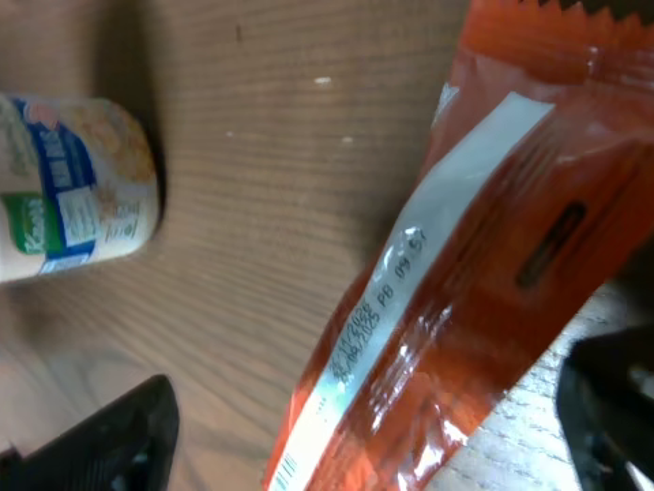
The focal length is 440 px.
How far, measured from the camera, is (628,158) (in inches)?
2.41

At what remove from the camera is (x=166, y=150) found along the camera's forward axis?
178mm

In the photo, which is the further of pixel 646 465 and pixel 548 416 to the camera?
pixel 548 416

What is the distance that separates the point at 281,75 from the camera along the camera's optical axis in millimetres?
130

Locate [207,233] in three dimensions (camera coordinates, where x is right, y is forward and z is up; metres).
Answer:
(-0.044, 0.170, 0.004)

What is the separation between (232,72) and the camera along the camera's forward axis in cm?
14.3

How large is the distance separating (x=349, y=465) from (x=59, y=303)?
0.849ft

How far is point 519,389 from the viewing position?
98mm

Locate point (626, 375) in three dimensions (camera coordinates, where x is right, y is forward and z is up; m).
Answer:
(0.060, 0.083, -0.026)

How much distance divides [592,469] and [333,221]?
8.3 cm

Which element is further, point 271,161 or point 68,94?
point 68,94

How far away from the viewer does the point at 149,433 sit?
0.089 metres

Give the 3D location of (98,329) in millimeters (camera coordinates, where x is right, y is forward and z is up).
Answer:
(-125, 253, -46)

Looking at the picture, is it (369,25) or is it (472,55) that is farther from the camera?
(369,25)

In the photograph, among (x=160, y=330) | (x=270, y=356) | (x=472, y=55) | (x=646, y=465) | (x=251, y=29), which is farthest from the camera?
(x=160, y=330)

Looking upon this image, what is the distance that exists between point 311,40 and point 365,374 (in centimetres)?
8.8

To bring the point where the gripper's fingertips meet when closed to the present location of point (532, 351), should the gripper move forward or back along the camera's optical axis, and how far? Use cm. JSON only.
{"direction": "back", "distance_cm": 2.3}

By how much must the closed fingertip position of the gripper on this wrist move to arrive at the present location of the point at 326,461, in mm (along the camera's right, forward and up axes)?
(-7, 3, -13)

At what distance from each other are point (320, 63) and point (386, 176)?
0.120 feet

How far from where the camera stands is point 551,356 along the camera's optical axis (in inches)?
3.64

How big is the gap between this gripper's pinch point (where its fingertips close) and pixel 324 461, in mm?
16

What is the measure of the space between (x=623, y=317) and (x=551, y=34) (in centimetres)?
5.5

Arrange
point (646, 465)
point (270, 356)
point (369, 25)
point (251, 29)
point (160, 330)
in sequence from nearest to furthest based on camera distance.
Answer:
point (646, 465), point (369, 25), point (251, 29), point (270, 356), point (160, 330)

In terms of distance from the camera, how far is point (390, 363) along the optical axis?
0.084 meters

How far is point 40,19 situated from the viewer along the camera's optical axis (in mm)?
224

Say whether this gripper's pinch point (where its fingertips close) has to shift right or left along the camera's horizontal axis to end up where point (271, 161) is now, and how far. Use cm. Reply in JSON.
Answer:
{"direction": "left", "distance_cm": 2.4}

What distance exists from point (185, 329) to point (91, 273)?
87mm
